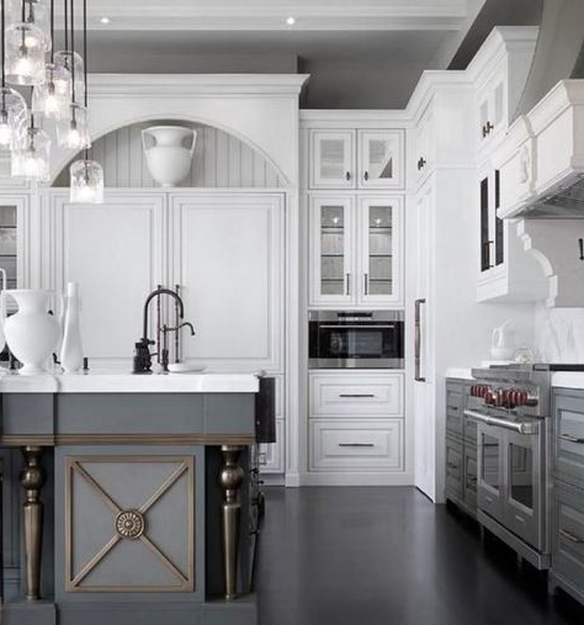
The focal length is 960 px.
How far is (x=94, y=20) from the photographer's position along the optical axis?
20.8 ft

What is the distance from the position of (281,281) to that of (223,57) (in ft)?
5.96

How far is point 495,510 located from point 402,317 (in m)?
2.49

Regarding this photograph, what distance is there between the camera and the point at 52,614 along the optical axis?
3.20 meters

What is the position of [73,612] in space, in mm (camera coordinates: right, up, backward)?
(-736, -1008, -3227)

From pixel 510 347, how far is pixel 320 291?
166 centimetres

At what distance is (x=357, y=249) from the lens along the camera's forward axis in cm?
691

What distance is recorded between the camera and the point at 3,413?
130 inches

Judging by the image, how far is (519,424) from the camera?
162 inches

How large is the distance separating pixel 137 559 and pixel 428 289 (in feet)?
11.3

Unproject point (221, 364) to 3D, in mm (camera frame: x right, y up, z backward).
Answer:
(-498, -364, -6726)

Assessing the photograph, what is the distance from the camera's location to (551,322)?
5.45 m

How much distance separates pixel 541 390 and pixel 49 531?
201cm

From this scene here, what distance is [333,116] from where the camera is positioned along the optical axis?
6891mm

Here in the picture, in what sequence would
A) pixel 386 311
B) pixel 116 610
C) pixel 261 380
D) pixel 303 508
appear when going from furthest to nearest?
pixel 386 311
pixel 303 508
pixel 261 380
pixel 116 610

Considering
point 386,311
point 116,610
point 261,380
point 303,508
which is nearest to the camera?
point 116,610

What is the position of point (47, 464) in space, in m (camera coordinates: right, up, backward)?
(-0.87, -0.54, -3.40)

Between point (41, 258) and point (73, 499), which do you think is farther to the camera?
point (41, 258)

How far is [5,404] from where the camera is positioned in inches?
128

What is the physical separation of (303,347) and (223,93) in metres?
1.89

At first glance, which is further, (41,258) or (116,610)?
(41,258)

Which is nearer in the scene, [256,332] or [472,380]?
[472,380]

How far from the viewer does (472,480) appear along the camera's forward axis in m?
5.14
